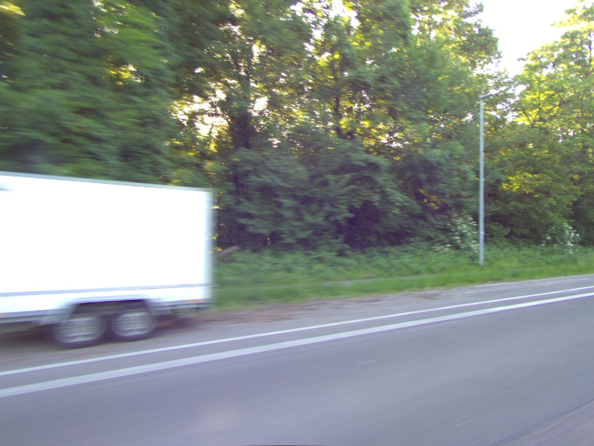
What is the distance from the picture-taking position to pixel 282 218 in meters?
18.2

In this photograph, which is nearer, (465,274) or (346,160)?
(465,274)

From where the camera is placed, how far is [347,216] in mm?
20104

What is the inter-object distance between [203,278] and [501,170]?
23395 millimetres

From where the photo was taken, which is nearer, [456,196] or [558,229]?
[456,196]

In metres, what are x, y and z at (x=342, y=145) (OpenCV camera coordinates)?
(1.97, -3.22, 16.00)

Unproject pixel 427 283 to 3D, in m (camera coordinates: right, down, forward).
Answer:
(4.11, 1.83, 11.63)

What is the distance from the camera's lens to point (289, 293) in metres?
9.01

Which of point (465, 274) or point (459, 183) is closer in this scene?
point (465, 274)

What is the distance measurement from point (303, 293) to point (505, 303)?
14.7 feet

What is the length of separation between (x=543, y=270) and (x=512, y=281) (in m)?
4.48

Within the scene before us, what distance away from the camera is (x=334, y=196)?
1663cm

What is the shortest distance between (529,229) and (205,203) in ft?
85.3

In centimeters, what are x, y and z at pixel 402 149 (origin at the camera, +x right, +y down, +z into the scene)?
(519, -345, 1815)

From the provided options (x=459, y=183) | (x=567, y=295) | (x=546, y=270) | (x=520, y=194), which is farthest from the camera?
(x=520, y=194)

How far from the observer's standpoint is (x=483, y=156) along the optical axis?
2325 centimetres

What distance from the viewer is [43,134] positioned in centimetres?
870

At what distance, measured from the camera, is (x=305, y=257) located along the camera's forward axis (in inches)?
603

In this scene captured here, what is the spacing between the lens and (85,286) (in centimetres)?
512

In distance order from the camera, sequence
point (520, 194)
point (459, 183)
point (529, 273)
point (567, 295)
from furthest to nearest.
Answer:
point (520, 194)
point (459, 183)
point (529, 273)
point (567, 295)

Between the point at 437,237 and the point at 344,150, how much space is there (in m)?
8.85

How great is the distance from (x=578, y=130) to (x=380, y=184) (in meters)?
17.6

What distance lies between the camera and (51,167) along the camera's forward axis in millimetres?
9170
